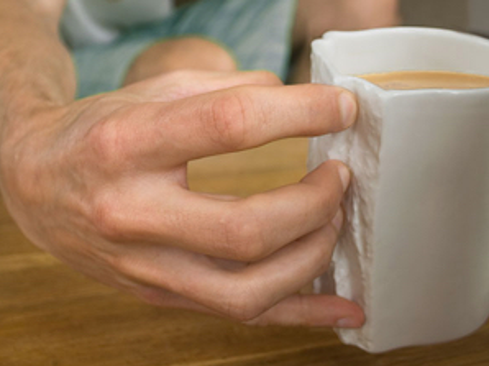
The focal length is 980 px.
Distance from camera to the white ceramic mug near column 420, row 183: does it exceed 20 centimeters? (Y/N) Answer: Y
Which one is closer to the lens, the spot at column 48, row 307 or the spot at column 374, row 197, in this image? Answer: Closer: the spot at column 374, row 197
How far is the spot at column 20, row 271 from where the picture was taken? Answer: It's about 42.7 centimeters away.
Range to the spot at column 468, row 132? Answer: Its depth is about 31.8 centimeters.
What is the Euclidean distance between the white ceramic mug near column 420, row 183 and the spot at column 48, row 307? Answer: Best guess: 16.8 centimeters.
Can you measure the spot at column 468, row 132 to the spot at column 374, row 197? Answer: Estimated: 3.7 centimeters.
